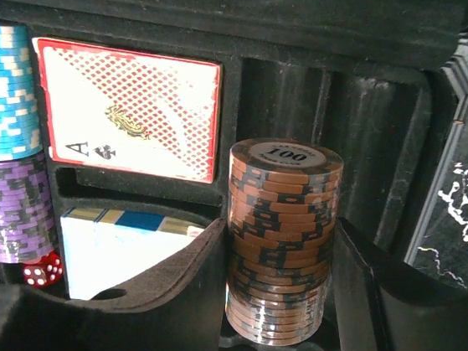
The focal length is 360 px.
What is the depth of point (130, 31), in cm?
16.1
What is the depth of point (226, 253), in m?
0.132
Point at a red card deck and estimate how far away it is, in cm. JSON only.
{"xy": [131, 111], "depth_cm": 18.7}
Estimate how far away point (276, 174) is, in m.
0.112
